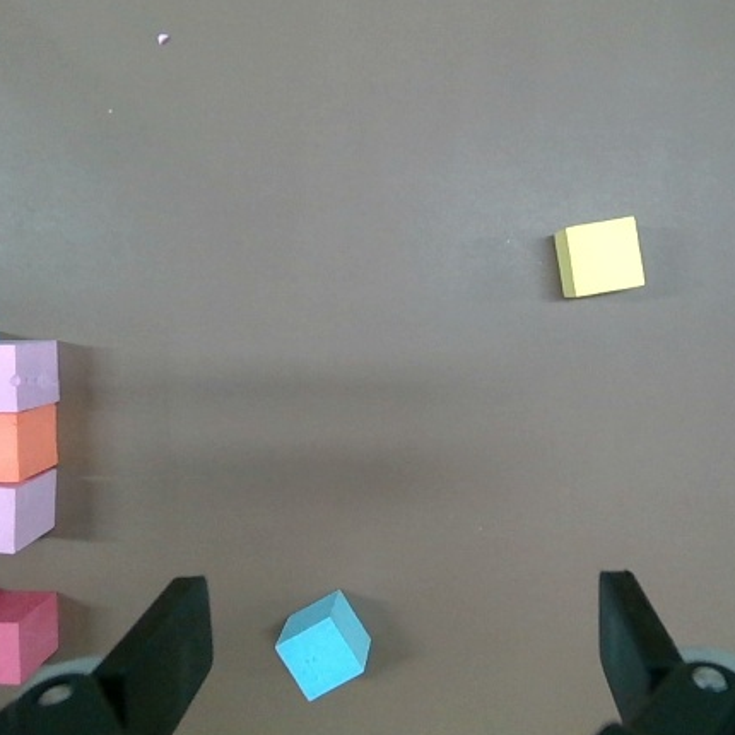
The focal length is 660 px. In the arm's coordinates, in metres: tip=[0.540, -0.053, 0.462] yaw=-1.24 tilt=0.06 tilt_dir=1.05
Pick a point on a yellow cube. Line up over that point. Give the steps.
Yellow cube: at (600, 260)
Spot straight below the gripper: (452, 368)
Gap right in the picture ≈ 0.125 m
Gap up in the picture ≈ 0.097 m
Picture right, in the arm's axes = (cos(yaw), sin(yaw)) = (cos(-1.24), sin(-1.24)) = (0.325, -0.946)
Picture up, in the arm's axes = (-sin(yaw), cos(yaw)) = (0.946, 0.325)
Move = gap right × picture right + gap up × picture up = 0.125 × (0.325, -0.946) + 0.097 × (0.946, 0.325) = (0.132, -0.087) m
Target = tip + move = (0.540, -0.053) + (0.132, -0.087) = (0.672, -0.140) m
Distance to move = √(0.132² + (-0.087)²) = 0.158 m
Lined up to begin with (within 0.02 m)? 0.158 ≥ 0.02, so no
